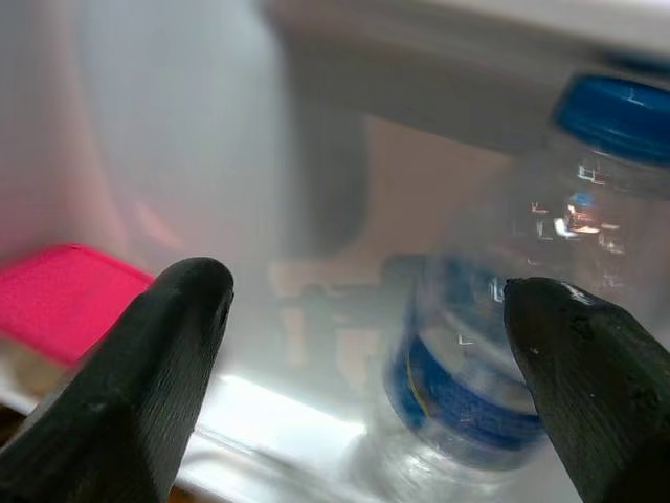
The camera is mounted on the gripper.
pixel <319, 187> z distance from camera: 19.6 centimetres
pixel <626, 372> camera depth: 6.3 centimetres
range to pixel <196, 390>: 8.0 centimetres
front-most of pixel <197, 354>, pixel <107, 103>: pixel <197, 354>
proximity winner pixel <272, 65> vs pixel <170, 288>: pixel <170, 288>
